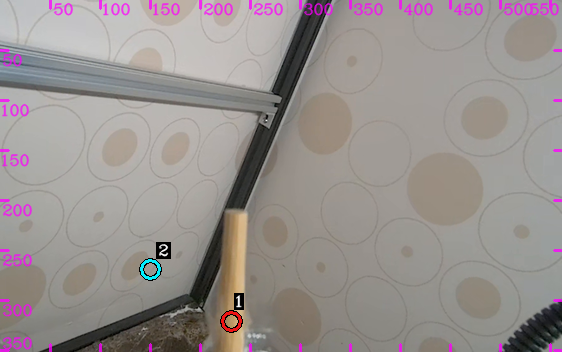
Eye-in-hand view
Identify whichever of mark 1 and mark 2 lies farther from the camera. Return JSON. {"answer": "mark 2"}
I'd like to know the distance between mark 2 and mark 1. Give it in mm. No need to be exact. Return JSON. {"answer_mm": 747}
